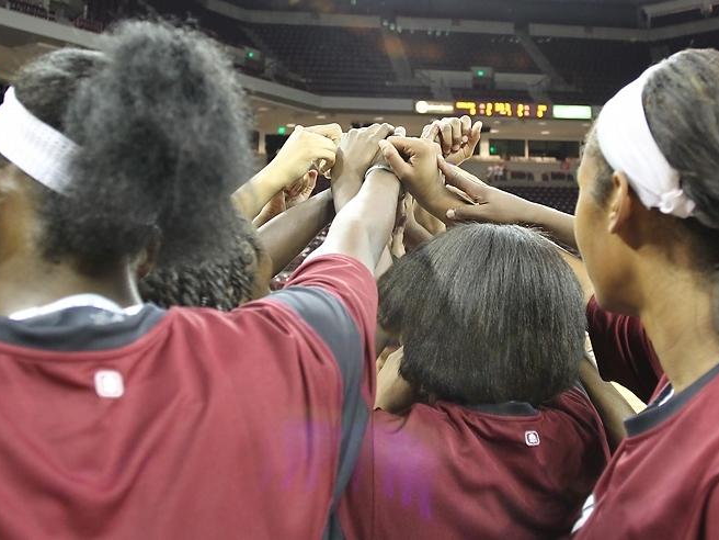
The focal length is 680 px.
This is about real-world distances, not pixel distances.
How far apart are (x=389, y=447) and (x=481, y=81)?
20.6m

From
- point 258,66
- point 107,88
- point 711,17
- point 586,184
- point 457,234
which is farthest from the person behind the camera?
point 711,17

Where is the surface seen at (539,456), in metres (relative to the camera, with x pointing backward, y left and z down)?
(-1.13, -0.30, 0.31)

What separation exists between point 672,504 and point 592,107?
2002 centimetres

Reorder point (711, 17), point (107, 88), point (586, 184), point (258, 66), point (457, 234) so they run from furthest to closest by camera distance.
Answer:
point (711, 17) → point (258, 66) → point (457, 234) → point (586, 184) → point (107, 88)

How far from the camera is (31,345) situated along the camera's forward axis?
0.76 meters

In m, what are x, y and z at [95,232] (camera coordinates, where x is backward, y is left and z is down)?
(-0.86, 0.33, -0.05)

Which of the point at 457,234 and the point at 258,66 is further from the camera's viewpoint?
the point at 258,66

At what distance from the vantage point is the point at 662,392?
3.43 ft

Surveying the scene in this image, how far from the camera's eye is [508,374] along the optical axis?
45.1 inches

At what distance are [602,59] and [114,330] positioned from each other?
76.7 feet

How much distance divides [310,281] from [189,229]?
0.63ft

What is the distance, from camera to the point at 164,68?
87cm

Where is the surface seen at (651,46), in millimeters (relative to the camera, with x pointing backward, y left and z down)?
(-21870, -9520, -7266)

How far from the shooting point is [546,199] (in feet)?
67.3

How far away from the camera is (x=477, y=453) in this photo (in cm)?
110

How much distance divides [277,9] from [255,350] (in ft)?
73.0

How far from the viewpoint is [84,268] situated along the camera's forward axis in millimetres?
886

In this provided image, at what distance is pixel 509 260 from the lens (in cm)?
120

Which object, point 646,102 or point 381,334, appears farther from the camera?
point 381,334

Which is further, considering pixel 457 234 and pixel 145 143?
pixel 457 234

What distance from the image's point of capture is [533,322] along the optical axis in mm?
1160

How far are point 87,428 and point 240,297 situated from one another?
2.33 feet
